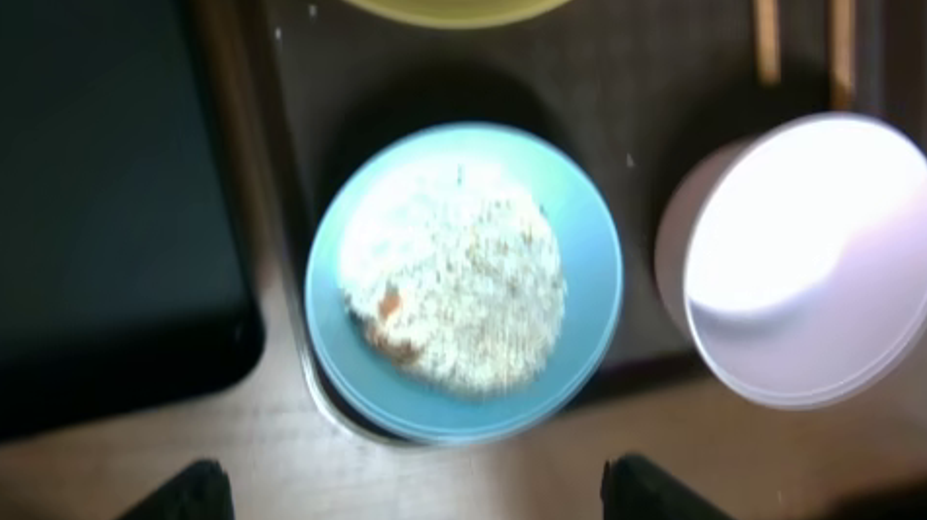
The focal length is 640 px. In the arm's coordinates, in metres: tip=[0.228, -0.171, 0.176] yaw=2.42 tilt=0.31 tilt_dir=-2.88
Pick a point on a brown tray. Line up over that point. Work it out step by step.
Brown tray: at (616, 73)
Where the gripper would land: (338, 269)
Gap right in the image: about 0.121 m
Gap up in the image: about 0.080 m
Image right, in the arm's axes = (cos(yaw), sin(yaw)) = (cos(2.42), sin(2.42)) = (-0.751, 0.661)
Image up, in the arm's axes = (-sin(yaw), cos(yaw)) = (-0.661, -0.751)
Move = gap right * image right + gap up * image up = 0.121 * (-0.751, 0.661) + 0.080 * (-0.661, -0.751) = (-0.144, 0.020) m
Target = tip + move = (0.228, -0.171) + (-0.144, 0.020) = (0.084, -0.151) m
Distance to move = sqrt((-0.144)^2 + 0.020^2) = 0.145 m
Already lined up (within 0.02 m)? 0.145 >= 0.02, so no
